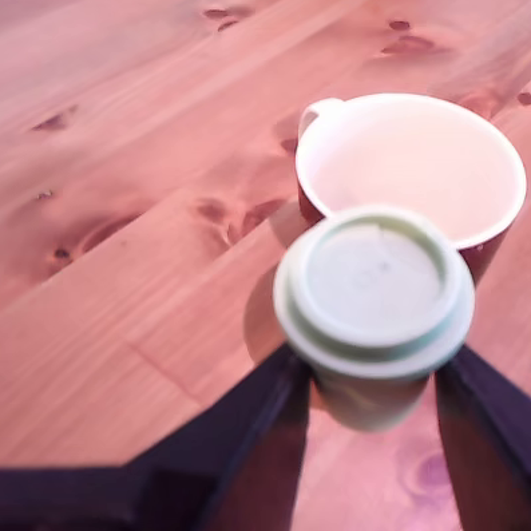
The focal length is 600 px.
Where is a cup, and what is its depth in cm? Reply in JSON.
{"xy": [462, 177], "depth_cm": 24.5}
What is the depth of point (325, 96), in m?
0.369
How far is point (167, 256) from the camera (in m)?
0.278
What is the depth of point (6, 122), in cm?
33.1
